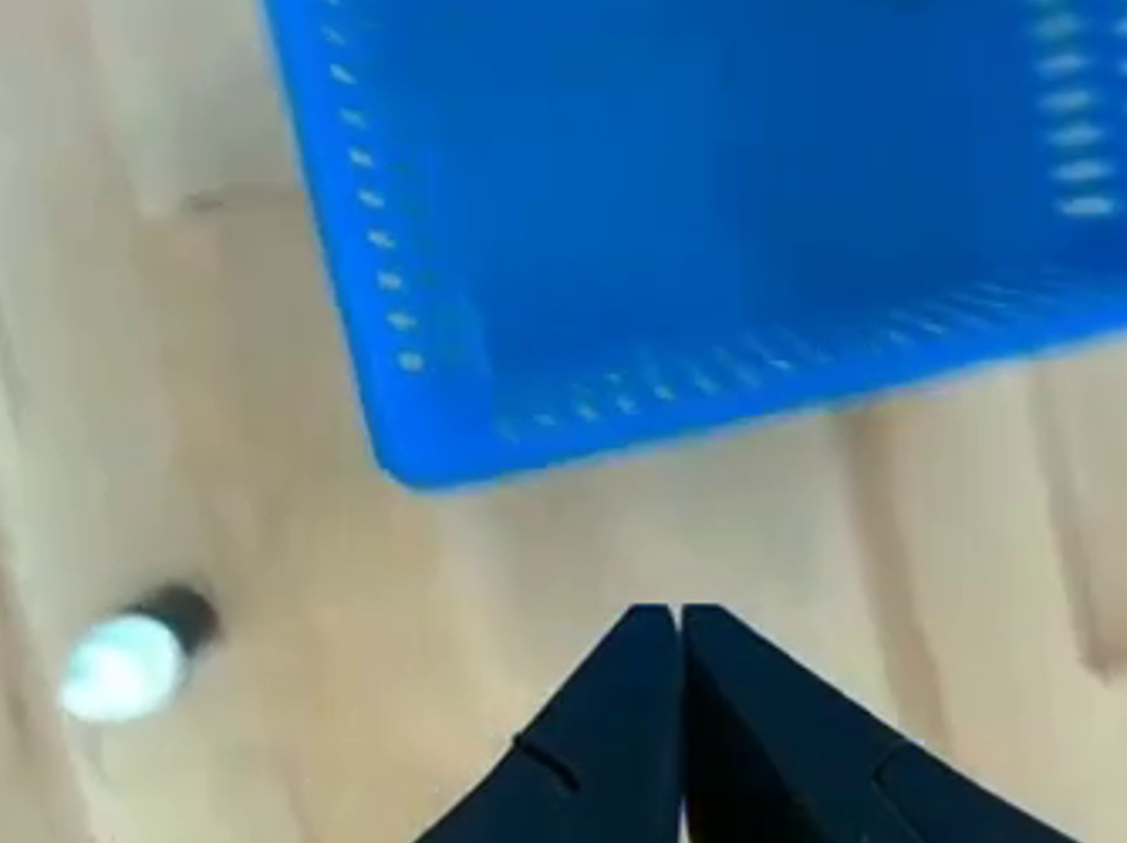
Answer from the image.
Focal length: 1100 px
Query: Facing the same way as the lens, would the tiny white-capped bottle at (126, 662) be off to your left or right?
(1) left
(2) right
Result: (1) left
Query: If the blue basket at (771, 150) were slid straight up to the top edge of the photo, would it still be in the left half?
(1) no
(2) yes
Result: (1) no
